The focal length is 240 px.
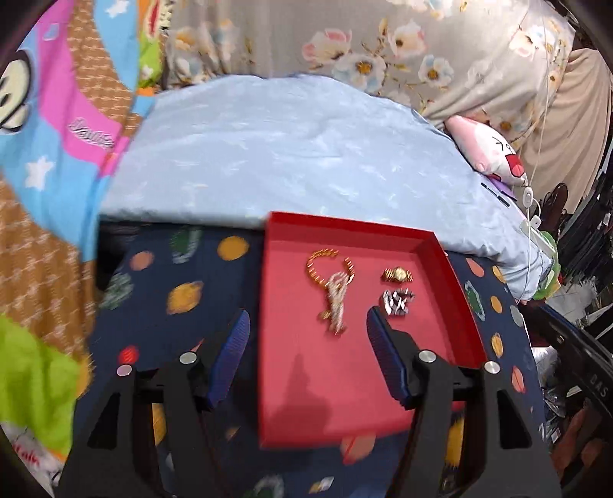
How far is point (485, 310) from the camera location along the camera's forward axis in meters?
0.299

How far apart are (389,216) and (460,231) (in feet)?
0.532

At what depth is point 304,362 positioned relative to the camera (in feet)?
0.695

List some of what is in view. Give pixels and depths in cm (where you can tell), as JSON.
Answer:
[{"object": "red tray", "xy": [291, 368], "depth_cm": 20.6}, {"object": "light blue bedcover", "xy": [291, 165], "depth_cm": 37.8}, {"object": "silver metal band", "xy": [397, 301]}, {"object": "gold bangle", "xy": [321, 264]}, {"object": "gold watch", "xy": [399, 274], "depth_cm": 29.8}, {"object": "pearl bracelet", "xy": [336, 303]}]

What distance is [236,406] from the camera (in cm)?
17.1

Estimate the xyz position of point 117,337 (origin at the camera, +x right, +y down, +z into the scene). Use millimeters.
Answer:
(-203, 95, 179)

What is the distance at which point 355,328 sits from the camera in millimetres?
248

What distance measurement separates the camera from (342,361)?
220mm

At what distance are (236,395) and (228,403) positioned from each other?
0.47 inches

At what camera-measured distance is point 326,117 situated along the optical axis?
0.607m

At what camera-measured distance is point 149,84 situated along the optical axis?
50.4cm

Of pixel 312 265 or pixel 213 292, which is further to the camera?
pixel 312 265

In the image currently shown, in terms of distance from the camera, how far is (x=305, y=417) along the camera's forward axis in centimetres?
17.5

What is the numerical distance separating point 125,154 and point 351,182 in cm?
41.6

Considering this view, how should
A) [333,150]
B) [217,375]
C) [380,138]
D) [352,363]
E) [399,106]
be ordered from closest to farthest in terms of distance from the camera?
[217,375], [352,363], [333,150], [380,138], [399,106]

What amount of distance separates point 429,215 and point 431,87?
0.826m

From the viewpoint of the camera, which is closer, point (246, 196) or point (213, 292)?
point (213, 292)

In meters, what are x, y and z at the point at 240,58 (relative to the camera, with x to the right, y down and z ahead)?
(-0.268, -0.768, 0.694)
